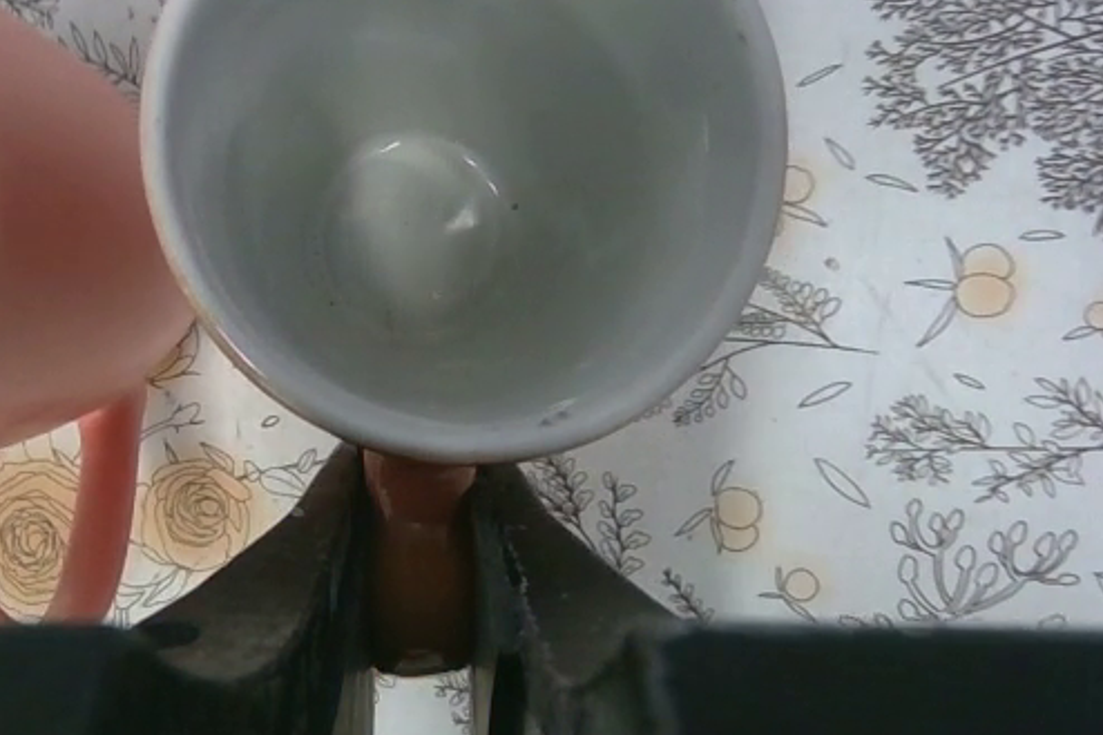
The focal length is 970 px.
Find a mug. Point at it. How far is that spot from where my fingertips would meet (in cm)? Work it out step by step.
Where the fingertips would meet: at (423, 456), depth ≈ 14.9 cm
Mug: at (470, 108), depth ≈ 15.4 cm
Ahead = object depth − fingertip depth = 15.4 − 14.9 = 0.5 cm
Right of the fingertips ≈ 0.7 cm
Down from the fingertips ≈ -5.5 cm
Total distance = √(ahead² + right² + down²) = √(0.5² + 0.7² + (-5.5)²) = 5.6 cm
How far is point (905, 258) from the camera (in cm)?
19.7
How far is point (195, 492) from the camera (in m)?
0.223
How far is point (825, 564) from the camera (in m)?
0.200
